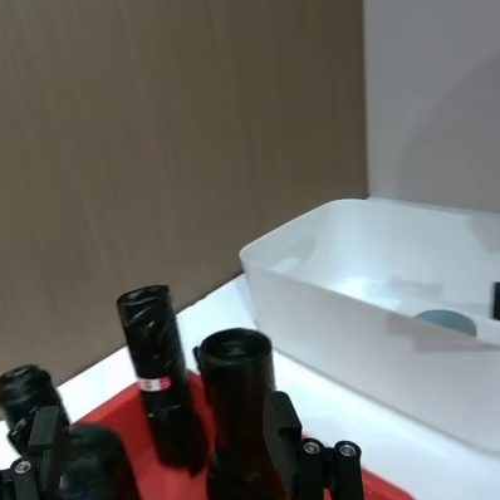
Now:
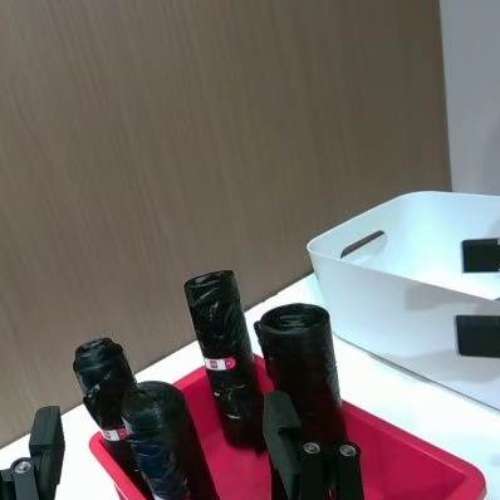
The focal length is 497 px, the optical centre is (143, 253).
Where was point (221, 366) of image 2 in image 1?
[155, 386]
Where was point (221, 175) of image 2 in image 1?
[153, 176]
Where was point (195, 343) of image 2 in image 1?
[123, 350]
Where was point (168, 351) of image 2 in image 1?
[96, 359]
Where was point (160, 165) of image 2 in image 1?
[89, 165]
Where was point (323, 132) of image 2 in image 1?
[254, 134]
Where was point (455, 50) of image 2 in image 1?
[377, 60]
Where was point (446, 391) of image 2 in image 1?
[371, 402]
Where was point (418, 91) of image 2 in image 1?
[343, 97]
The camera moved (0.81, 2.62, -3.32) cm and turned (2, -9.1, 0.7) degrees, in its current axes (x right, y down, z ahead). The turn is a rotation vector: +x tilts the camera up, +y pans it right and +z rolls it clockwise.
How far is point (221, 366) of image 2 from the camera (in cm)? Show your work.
In image 1: (155, 386)
Lens distortion: small
Without the rotation = (155, 386) rotated by (-2, 9.1, -0.7) degrees = (237, 407)
Parallax in y = 407 − 366 = 41 px
Pixels from centre = 407 − 253 = 154 px
Depth = (focal length × move down − pixels from centre × move ahead) / parallax = (497 × 2.62 − 154 × (-3.32)) / 41 = (1302.14 − (-511.28)) / 41 = 1813.42 / 41 = 44.2 cm
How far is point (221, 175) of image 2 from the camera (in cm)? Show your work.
In image 1: (153, 176)
Lens distortion: small
Without the rotation = (153, 176) rotated by (-2, 9.1, -0.7) degrees = (232, 192)
Parallax in y = 192 − 175 = 17 px
Pixels from centre = 192 − 253 = -61 px
Depth = (focal length × move down − pixels from centre × move ahead) / parallax = (497 × 2.62 − (-61) × (-3.32)) / 17 = (1302.14 − 202.52) / 17 = 1099.62 / 17 = 64.7 cm
